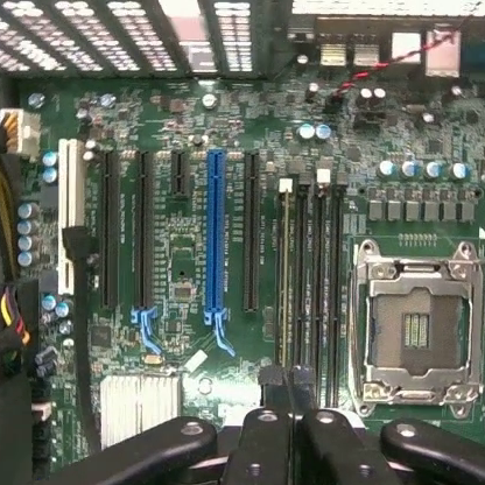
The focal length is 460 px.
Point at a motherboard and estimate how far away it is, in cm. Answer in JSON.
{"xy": [293, 219], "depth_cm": 26.7}
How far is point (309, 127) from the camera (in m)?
0.259
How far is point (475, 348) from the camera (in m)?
0.267
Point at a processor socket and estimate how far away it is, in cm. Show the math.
Position in the image: (420, 306)
Edges: (415, 404), (417, 259)
Apparent size = √((417 - 415)² + (404 - 259)²) = 145 px
Actual size ≈ 8.4 cm
Distance from the camera = focal length × actual size / apparent size = 460 × 8.4 / 145 = 26.6 cm
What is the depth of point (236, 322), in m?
0.270
